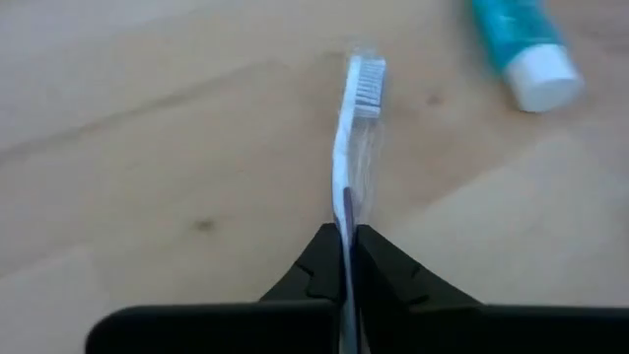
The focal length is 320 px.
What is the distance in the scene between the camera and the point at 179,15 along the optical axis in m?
0.154

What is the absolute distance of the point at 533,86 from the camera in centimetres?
13.8

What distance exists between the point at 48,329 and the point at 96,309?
13 millimetres

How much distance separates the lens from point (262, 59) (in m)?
0.146

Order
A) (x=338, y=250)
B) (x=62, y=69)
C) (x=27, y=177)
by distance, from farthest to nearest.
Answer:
(x=62, y=69) > (x=27, y=177) > (x=338, y=250)

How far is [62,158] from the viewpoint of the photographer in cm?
11.5

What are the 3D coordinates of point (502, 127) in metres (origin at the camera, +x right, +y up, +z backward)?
(0.086, 0.022, -0.144)

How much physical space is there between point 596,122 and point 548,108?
0.029m

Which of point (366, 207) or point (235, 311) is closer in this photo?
point (235, 311)

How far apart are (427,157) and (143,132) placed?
114mm

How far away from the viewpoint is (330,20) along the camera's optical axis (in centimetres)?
16.4

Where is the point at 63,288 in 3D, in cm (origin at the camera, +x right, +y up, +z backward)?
(-7.7, -3.4, -9.7)

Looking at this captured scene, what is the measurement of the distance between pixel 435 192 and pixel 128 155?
0.386ft

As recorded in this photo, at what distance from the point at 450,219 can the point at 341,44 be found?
0.096 metres

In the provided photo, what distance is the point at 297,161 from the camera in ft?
0.410

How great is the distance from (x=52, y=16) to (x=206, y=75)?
0.077m

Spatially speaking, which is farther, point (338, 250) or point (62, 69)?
point (62, 69)

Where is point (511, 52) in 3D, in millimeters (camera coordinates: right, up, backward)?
(88, 56, -142)

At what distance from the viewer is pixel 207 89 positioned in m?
0.136

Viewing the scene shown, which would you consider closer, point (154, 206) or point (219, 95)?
point (154, 206)

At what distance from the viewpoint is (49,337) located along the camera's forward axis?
0.091 m

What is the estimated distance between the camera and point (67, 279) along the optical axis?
0.098m

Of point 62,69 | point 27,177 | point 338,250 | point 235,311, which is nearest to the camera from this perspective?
point 235,311
